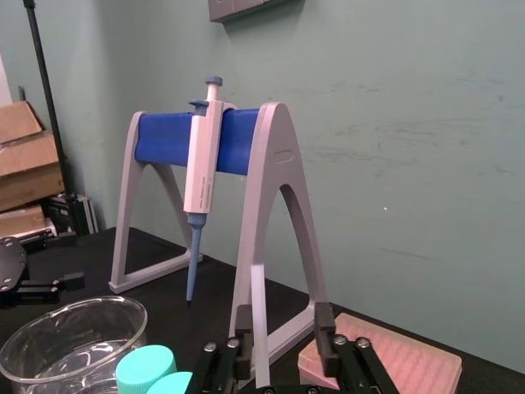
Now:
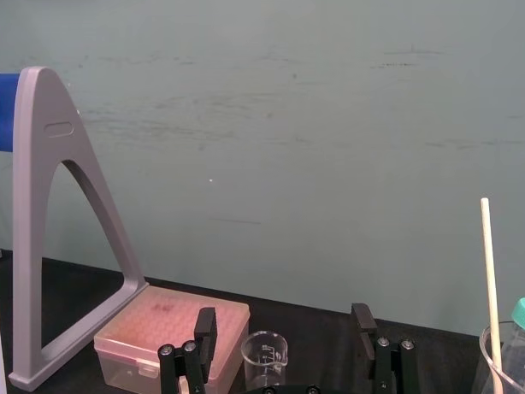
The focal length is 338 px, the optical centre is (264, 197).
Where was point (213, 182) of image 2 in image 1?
[388, 211]
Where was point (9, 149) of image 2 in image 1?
[241, 173]
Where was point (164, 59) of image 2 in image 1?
[349, 88]
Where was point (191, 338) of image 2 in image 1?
[398, 380]
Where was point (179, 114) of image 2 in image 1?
[358, 141]
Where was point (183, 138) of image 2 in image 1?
[360, 165]
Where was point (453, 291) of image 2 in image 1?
out of view
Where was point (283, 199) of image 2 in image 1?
[472, 237]
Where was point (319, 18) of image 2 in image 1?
out of view
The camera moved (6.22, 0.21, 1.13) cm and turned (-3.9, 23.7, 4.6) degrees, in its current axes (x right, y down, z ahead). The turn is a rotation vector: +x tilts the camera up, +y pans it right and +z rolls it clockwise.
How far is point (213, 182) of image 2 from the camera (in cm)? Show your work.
In image 1: (388, 211)
Lens distortion: small
With the camera's turn undone = (388, 211) rotated by (3.9, -23.7, -4.6) degrees = (243, 184)
Shift in x = 243 − 213 = 30 px
Pixels from centre = 243 − 264 = -21 px
Depth = (focal length × move right − pixels from centre × move ahead) / shift = (338 × 6.22 − (-21) × 1.13) / 30 = (2102.36 − (-23.73)) / 30 = 2126.09 / 30 = 70.9 cm
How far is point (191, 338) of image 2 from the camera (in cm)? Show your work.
In image 1: (398, 380)
Lens distortion: small
With the camera's turn undone = (398, 380) rotated by (3.9, -23.7, -4.6) degrees = (262, 334)
Shift in x = 262 − 191 = 71 px
Pixels from centre = 262 − 264 = -2 px
Depth = (focal length × move right − pixels from centre × move ahead) / shift = (338 × 6.22 − (-2) × 1.13) / 71 = (2102.36 − (-2.26)) / 71 = 2104.62 / 71 = 29.6 cm
